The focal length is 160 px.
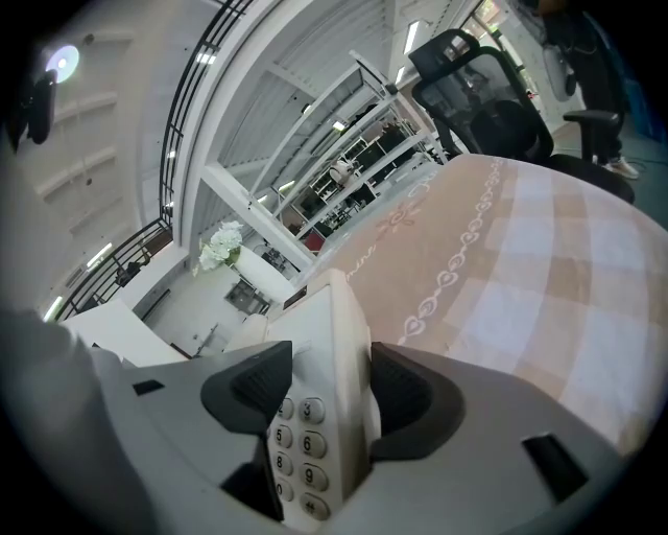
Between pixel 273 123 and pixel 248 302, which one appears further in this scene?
pixel 248 302

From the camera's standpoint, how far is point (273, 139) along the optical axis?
274.1cm

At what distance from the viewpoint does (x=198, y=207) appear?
219.3 centimetres

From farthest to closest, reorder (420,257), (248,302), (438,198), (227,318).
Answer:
(248,302)
(227,318)
(438,198)
(420,257)

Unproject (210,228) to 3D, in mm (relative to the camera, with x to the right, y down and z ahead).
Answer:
(-3349, -1036, 3639)

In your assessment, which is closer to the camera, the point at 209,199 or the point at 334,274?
the point at 334,274

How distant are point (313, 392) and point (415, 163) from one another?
2.316 m

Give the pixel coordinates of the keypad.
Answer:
(297, 450)

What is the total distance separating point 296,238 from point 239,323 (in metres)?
3.764

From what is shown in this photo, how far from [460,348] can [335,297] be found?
9.1 centimetres

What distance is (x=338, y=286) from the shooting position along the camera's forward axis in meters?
0.104

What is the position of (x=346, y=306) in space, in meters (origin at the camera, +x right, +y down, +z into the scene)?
(0.009, 0.026, 0.097)

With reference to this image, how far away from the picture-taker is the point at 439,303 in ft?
0.371

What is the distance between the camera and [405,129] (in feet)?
4.457

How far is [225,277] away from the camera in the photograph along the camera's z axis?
4.438 meters

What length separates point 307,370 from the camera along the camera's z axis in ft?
0.290

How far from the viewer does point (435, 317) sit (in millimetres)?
108

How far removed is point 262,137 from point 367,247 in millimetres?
3526
